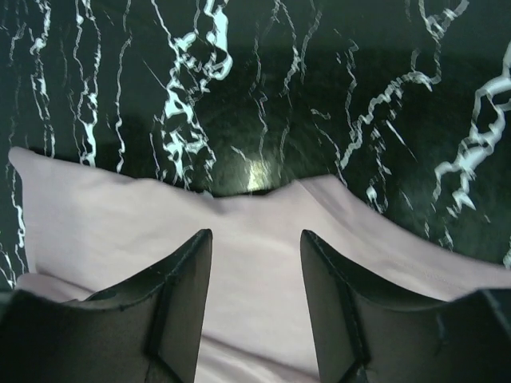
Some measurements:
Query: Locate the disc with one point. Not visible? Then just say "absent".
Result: absent
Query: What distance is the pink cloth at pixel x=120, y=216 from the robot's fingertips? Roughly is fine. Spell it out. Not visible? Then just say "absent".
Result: twenty centimetres
